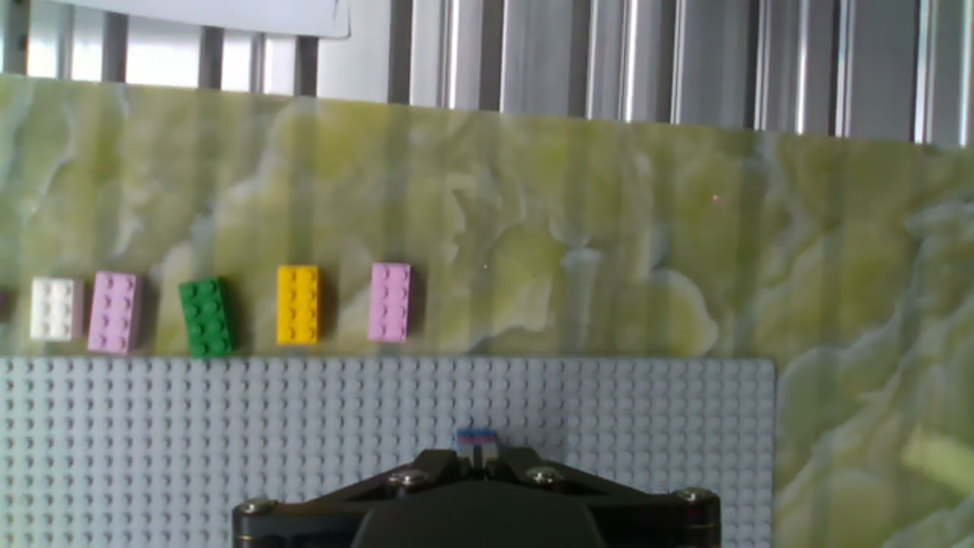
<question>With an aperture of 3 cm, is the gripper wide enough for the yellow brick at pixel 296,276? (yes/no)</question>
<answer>Yes.</answer>
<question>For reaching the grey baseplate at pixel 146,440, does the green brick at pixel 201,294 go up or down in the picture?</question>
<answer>down</answer>
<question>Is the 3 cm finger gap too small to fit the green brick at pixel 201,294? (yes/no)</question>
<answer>No.</answer>
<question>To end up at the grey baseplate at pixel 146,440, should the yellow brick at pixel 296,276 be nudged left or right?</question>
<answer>left</answer>
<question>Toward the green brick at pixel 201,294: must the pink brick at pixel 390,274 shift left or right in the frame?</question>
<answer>left</answer>
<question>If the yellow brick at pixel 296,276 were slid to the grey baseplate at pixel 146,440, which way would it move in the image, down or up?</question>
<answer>down</answer>
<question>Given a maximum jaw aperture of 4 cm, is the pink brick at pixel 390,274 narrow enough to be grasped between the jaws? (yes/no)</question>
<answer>Yes.</answer>
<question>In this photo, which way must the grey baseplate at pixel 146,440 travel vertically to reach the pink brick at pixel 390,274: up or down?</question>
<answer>up</answer>
